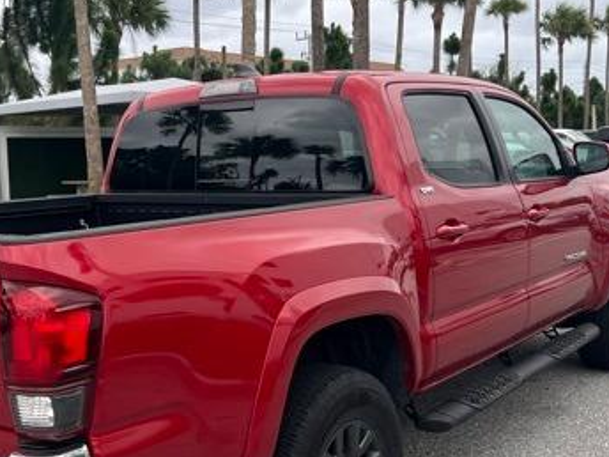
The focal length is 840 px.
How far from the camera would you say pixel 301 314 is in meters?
2.59

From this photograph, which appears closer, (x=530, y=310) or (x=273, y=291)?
(x=273, y=291)

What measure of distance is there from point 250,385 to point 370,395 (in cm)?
64

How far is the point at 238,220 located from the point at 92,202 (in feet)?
6.46

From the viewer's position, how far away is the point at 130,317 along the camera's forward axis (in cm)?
210

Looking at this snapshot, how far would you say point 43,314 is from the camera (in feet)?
6.42

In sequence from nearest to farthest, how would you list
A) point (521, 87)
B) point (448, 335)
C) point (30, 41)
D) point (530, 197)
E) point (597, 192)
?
point (448, 335), point (530, 197), point (597, 192), point (30, 41), point (521, 87)

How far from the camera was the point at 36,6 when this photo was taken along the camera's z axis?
23519mm

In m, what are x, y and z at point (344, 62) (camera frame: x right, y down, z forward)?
(1.66, -7.11, 36.90)

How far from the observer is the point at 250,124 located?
12.4ft

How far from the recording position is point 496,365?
5261mm

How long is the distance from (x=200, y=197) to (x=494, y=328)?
1473mm

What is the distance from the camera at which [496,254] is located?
3940mm

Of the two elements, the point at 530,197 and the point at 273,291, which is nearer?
the point at 273,291

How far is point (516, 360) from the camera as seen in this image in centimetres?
462

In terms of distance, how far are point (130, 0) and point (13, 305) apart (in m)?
26.7

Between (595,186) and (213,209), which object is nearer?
(213,209)

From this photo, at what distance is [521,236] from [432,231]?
90 centimetres

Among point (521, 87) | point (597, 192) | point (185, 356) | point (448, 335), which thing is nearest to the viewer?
point (185, 356)

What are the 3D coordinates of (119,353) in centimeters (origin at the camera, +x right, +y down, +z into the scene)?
(-46, 31, 208)

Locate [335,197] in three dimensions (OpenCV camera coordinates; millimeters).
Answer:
(123, -126, 3499)

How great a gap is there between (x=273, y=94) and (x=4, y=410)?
2041 mm

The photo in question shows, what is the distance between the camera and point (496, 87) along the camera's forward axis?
4564mm
